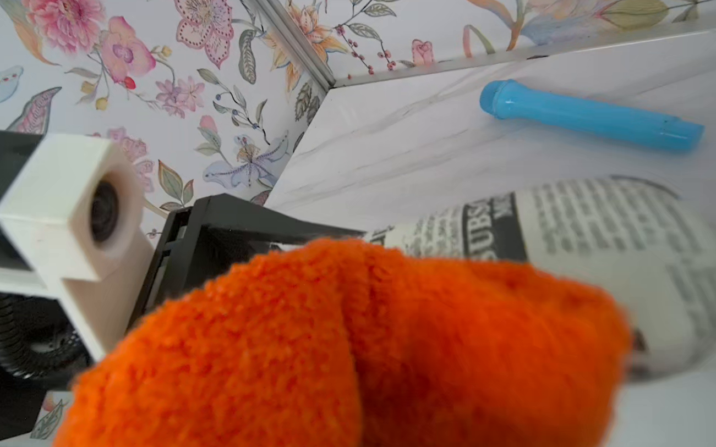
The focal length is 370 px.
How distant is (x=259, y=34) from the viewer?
0.809 metres

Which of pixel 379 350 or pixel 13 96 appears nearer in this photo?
pixel 379 350

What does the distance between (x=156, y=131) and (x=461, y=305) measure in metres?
0.766

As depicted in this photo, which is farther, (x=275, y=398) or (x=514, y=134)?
(x=514, y=134)

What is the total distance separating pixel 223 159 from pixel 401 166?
16.11 inches

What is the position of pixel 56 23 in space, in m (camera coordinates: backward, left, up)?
(-0.544, 0.497, 0.309)

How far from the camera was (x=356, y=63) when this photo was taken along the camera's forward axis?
856 millimetres

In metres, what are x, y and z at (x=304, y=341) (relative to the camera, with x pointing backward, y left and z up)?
(-0.061, 0.009, -0.018)

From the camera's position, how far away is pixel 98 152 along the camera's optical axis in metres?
0.084

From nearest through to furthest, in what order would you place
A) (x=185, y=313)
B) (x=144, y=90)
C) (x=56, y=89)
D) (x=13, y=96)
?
(x=185, y=313), (x=13, y=96), (x=56, y=89), (x=144, y=90)

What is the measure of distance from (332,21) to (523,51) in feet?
1.222

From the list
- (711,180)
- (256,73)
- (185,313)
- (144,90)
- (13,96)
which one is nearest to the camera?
(185,313)

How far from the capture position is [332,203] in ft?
2.236

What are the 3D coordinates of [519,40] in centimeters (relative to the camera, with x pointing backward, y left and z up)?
(-63.9, -25.0, 27.0)

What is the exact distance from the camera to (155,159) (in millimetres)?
689

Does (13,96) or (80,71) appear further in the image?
(80,71)

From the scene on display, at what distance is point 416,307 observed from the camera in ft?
0.229

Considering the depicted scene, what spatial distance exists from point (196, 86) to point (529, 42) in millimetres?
606

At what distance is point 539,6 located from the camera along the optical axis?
0.585 m

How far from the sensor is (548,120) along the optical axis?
19.81 inches

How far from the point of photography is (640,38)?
20.84 inches

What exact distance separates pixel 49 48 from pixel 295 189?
1.580 ft

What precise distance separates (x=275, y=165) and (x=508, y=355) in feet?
2.884
